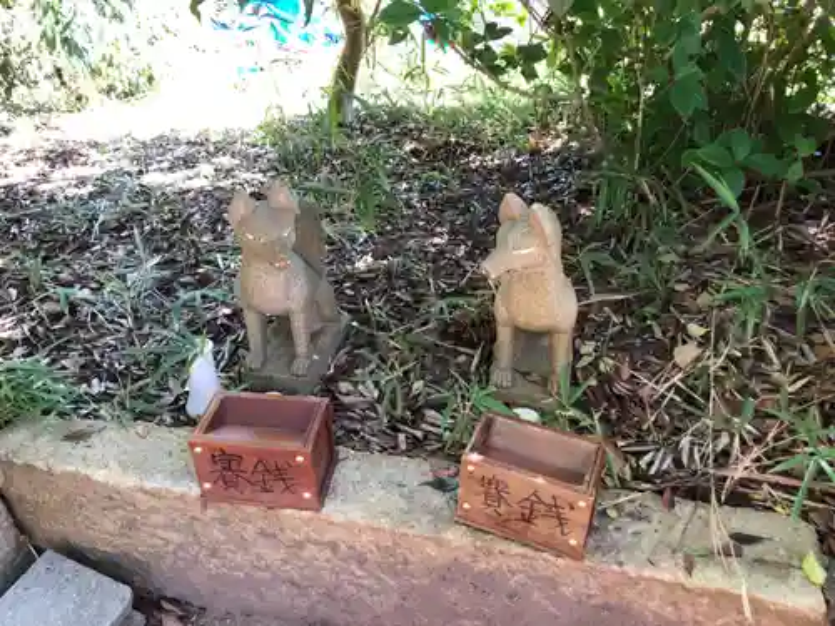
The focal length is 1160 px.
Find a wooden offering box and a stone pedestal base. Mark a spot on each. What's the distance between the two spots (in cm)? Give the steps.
Wooden offering box: at (530, 484), depth: about 141.4 cm
Stone pedestal base: at (288, 353), depth: about 175.4 cm
Gap across the image: about 36.5 cm
Depth gap = 175.4 - 141.4 = 34.0 cm
Distance = sqrt(gap across the image^2 + depth gap^2) = sqrt(36.5^2 + 34.0^2) = 49.9 cm
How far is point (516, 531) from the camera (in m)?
1.472
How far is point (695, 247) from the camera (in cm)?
192.7
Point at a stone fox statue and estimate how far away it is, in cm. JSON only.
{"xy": [530, 286], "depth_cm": 156.0}
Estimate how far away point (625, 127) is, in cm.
210.0
